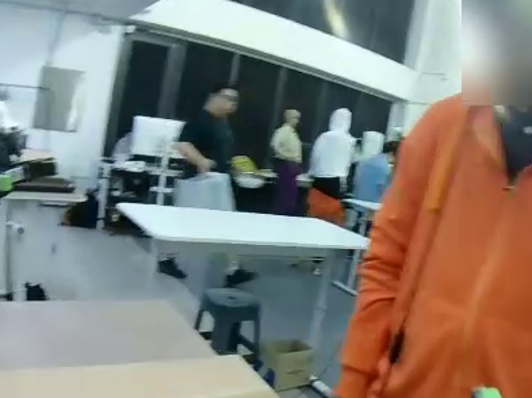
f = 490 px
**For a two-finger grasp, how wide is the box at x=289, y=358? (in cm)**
The box at x=289, y=358 measures 23 centimetres across.

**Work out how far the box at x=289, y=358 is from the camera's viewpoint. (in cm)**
The depth at the box at x=289, y=358 is 242 centimetres.

